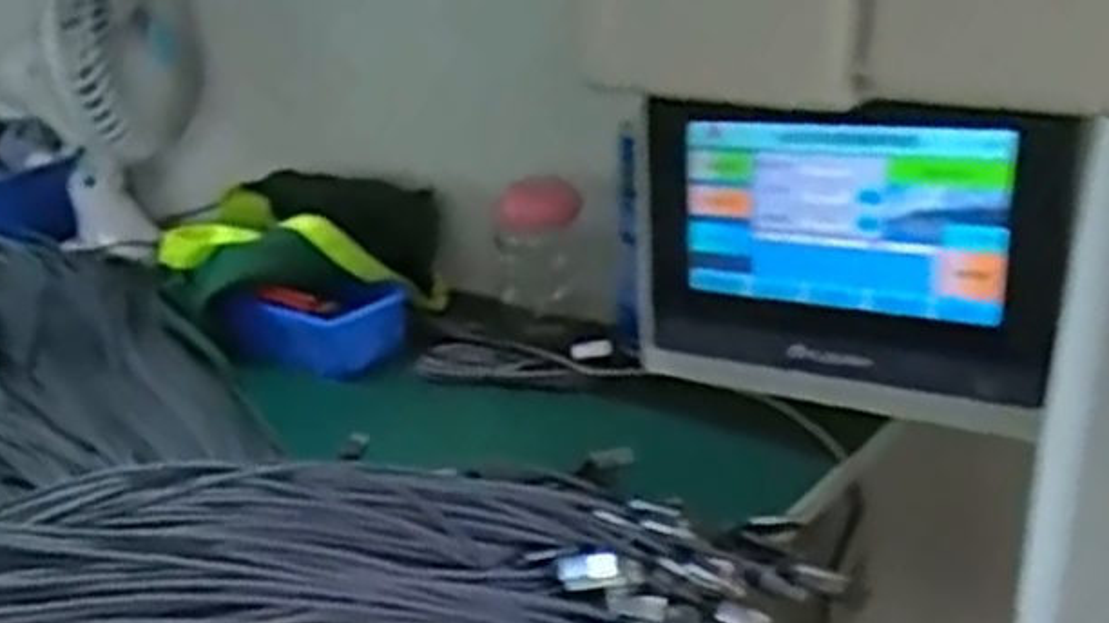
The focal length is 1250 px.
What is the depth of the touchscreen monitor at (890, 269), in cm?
59.6
